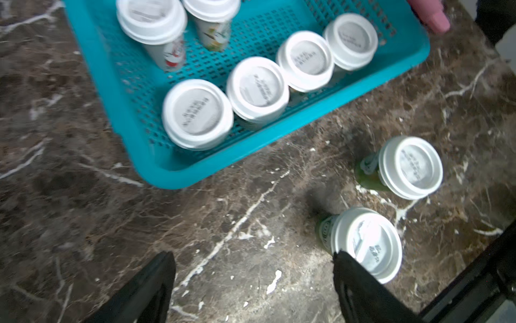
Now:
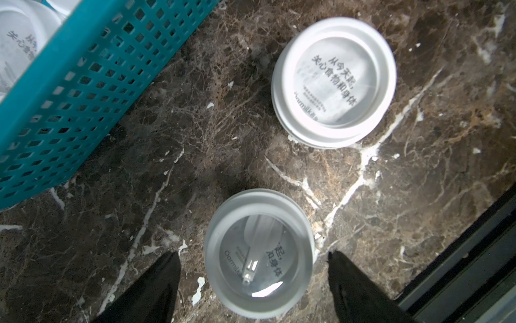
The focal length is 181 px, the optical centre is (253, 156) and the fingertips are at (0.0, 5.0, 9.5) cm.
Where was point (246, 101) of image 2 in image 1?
[335, 155]
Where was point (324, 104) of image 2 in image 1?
[406, 173]
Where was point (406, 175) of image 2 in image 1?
[420, 234]
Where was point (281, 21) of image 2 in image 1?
[361, 119]
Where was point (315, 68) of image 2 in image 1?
[402, 155]
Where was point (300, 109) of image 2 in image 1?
[400, 170]
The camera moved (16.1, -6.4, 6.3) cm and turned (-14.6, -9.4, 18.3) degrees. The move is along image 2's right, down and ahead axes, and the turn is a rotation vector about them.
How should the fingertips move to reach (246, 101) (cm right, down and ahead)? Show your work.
Match in image 1: (335, 155)
Lens distortion: small
With the camera's turn undone = (335, 155) rotated by (14.6, 9.4, -18.3) degrees = (366, 70)
Disparity in x = 366 - 246 = 120 px
Pixels from centre = 366 - 253 = 113 px
Depth = (focal length · move right - pixels from centre · move ahead) / disparity = (181 · 16.1 - 113 · 6.3) / 120 = (2914.1 - 711.9) / 120 = 2202.2 / 120 = 18.4 cm
Right of the camera ≈ -0.7 cm
Down from the camera ≈ -5.3 cm
Offset = (right, down, depth) - fingertips = (-0.7, -5.3, 18.4) - (0.0, 5.0, 9.5) = (-0.7, -10.3, 8.9) cm
Between the fingers? no
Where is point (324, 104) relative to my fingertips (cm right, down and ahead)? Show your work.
Match in image 1: (406, 173)
Lens distortion: small
With the camera's turn undone = (406, 173) rotated by (14.6, 9.4, -18.3) degrees = (464, 60)
Disparity in x = 464 - 324 = 140 px
Pixels from centre = 464 - 253 = 211 px
Depth = (focal length · move right - pixels from centre · move ahead) / disparity = (181 · 16.1 - 211 · 6.3) / 140 = (2914.1 - 1329.3) / 140 = 1584.8 / 140 = 11.3 cm
Right of the camera ≈ 4.4 cm
Down from the camera ≈ -3.0 cm
Offset = (right, down, depth) - fingertips = (4.4, -3.0, 11.3) - (0.0, 5.0, 9.5) = (4.4, -8.0, 1.8) cm
Between the fingers? no
